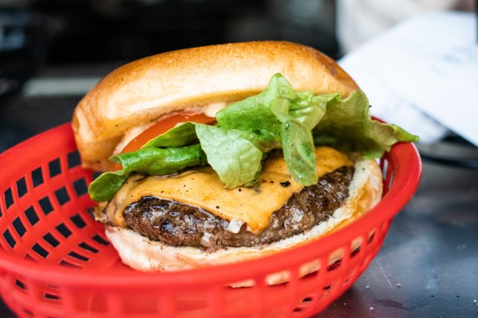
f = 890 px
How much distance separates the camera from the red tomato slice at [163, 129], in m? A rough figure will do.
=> Approximately 0.37 meters.
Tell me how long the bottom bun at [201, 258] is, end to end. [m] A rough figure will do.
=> Roughly 0.11 meters.
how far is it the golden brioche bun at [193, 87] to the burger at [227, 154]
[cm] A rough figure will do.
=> About 3 centimeters apart.
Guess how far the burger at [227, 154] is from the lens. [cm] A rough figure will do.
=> I'd say 34 centimeters.
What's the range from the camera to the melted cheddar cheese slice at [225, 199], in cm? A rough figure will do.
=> Estimated at 34 centimeters.
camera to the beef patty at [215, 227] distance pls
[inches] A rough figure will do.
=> Roughly 13 inches from the viewpoint.
